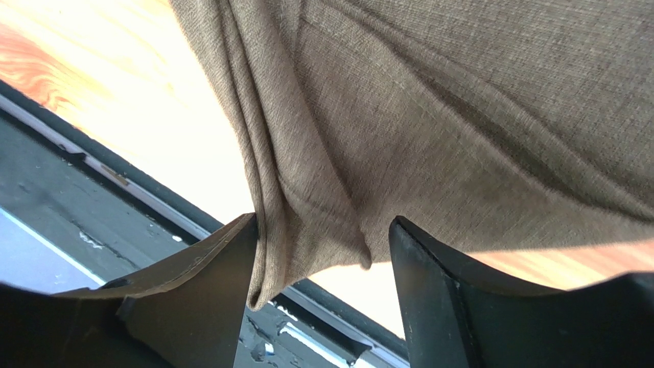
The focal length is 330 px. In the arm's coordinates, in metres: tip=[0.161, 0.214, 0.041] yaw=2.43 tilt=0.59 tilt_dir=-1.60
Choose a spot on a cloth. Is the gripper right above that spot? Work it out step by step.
Cloth: pixel (448, 113)
Spot straight below the gripper: (326, 214)
Offset right in the image ≈ 0.047 m
Offset up in the image ≈ 0.047 m
Image right, in the arm's axes = (cos(yaw), sin(yaw)) = (cos(2.43), sin(2.43)) = (-0.757, 0.653)
Image up, in the arm's axes = (-sin(yaw), cos(yaw)) = (-0.653, -0.757)
Move = offset right * image right + offset up * image up = 0.047 * (-0.757, 0.653) + 0.047 * (-0.653, -0.757) = (-0.066, -0.005) m
Target = tip + move = (0.161, 0.214) + (-0.066, -0.005) = (0.095, 0.209) m
Length of the move = sqrt((-0.066)^2 + (-0.005)^2) = 0.066 m
Lined up (within 0.02 m)? 0.066 >= 0.02, so no
